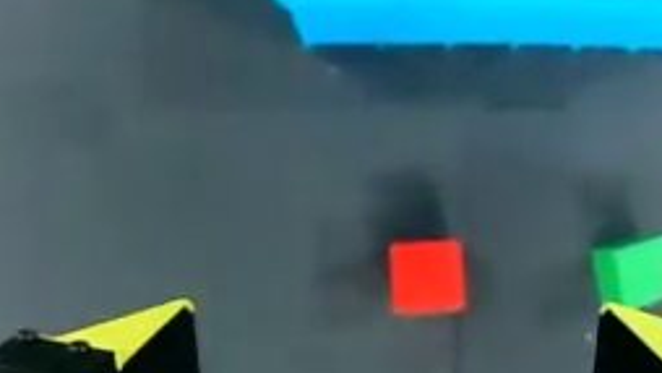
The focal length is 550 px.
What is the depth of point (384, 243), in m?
0.258
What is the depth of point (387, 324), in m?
0.248
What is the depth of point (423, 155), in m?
0.268
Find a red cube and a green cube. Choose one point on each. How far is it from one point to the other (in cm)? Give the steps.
Red cube: at (426, 277), depth ≈ 22.8 cm
Green cube: at (634, 269), depth ≈ 23.3 cm
Gap across the image ≈ 9.9 cm
Depth gap = 23.3 - 22.8 = 0.5 cm
Straight-line distance = √(gap across the image² + depth gap²) = √(9.9² + 0.5²) = 9.9 cm
